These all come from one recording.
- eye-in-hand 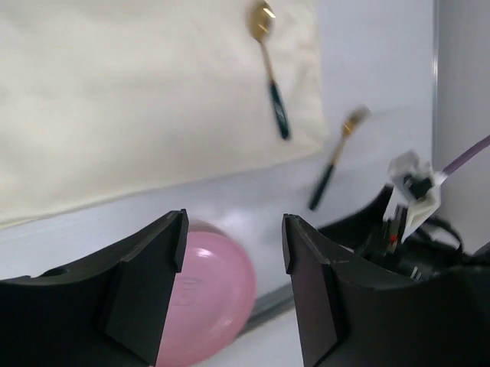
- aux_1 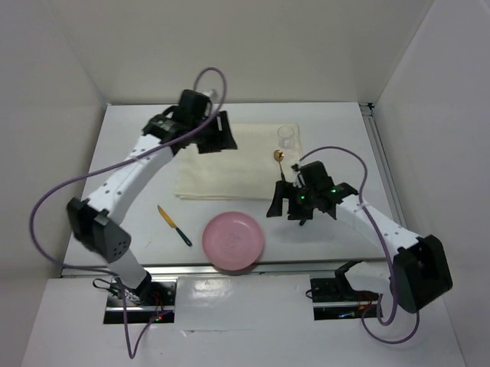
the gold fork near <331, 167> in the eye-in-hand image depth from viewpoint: 497 millimeters
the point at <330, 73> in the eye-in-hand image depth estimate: 468 millimeters
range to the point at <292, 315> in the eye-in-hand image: 517 millimeters
